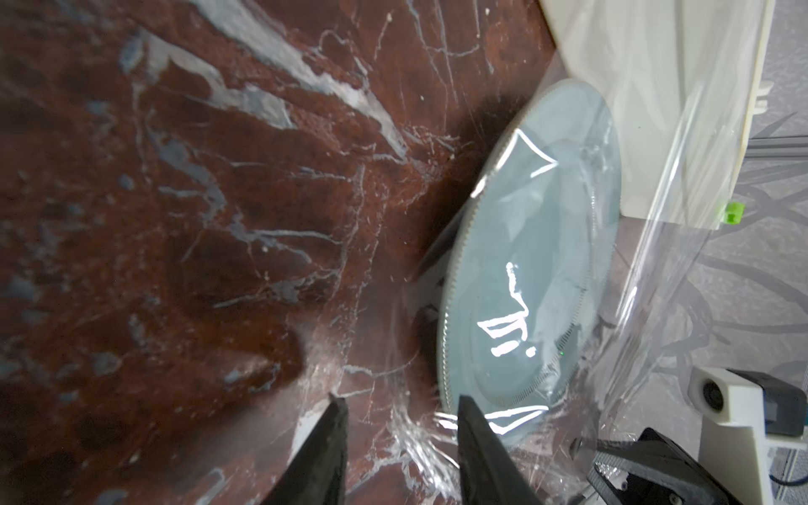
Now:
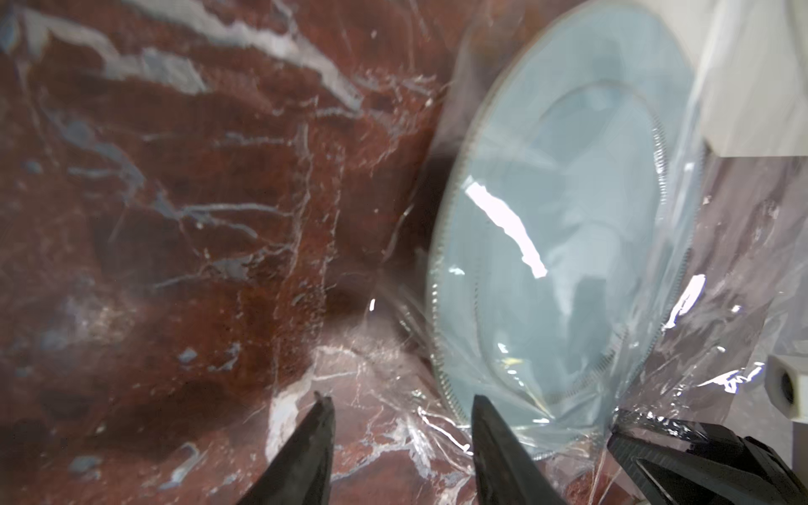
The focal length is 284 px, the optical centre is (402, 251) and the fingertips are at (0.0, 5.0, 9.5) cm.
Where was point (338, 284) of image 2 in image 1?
[368, 308]
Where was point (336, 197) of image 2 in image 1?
[378, 229]
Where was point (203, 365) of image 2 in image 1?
[245, 386]
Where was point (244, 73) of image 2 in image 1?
[324, 117]
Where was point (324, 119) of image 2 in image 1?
[378, 163]
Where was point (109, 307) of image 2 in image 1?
[169, 327]
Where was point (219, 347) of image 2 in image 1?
[262, 367]
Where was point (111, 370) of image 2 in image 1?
[158, 393]
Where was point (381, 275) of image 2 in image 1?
[401, 301]
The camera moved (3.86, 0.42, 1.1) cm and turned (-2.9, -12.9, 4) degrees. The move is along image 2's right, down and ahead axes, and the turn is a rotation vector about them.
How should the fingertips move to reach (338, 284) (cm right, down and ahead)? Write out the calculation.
Match in image 1: (368, 308)
Lens distortion: small
Without the rotation = (368, 308) rotated by (2.9, 12.9, -4) degrees = (436, 293)
Shift in x = 436 - 338 = 98 px
Pixels from centre = 436 - 402 = 34 px
Depth = (focal length * move right - pixels from centre * move ahead) / shift = (284 * 3.86 - 34 * 1.1) / 98 = (1096.24 - 37.4) / 98 = 1058.84 / 98 = 10.8 cm
Right of the camera = (x - centre x) * depth / focal length = (338 - 402) * 10.8 / 284 = -2.4 cm
Down from the camera = (y - centre y) * depth / focal length = (284 - 251) * 10.8 / 284 = 1.3 cm
Offset = (right, down, depth) - fingertips = (-2.4, 1.3, 10.8) - (0.0, 5.0, 9.5) = (-2.4, -3.7, 1.3) cm
Between the fingers? no
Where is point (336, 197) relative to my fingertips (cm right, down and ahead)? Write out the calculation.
Match in image 1: (378, 229)
Lens distortion: small
Without the rotation = (378, 229) rotated by (2.9, 12.9, -4) degrees = (440, 214)
Shift in x = 440 - 336 = 104 px
Pixels from centre = 440 - 402 = 38 px
Depth = (focal length * move right - pixels from centre * move ahead) / shift = (284 * 3.86 - 38 * 1.1) / 104 = (1096.24 - 41.8) / 104 = 1054.44 / 104 = 10.1 cm
Right of the camera = (x - centre x) * depth / focal length = (336 - 402) * 10.1 / 284 = -2.3 cm
Down from the camera = (y - centre y) * depth / focal length = (197 - 251) * 10.1 / 284 = -1.9 cm
Offset = (right, down, depth) - fingertips = (-2.3, -1.9, 10.1) - (0.0, 5.0, 9.5) = (-2.3, -6.9, 0.6) cm
Between the fingers? no
